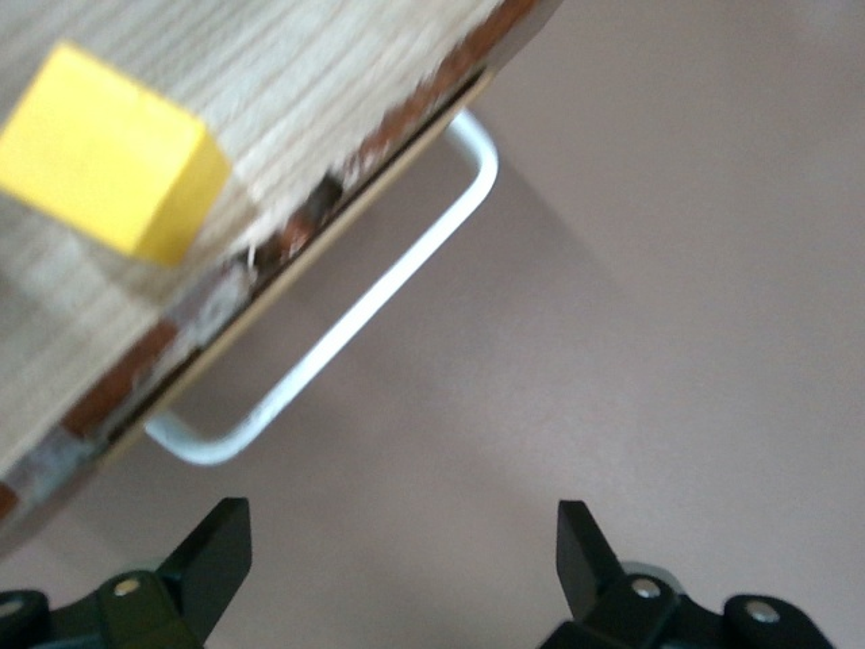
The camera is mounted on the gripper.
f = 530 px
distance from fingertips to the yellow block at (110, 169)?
14.5 centimeters

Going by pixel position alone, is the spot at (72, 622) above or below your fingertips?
below

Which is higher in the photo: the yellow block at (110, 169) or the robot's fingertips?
the yellow block at (110, 169)

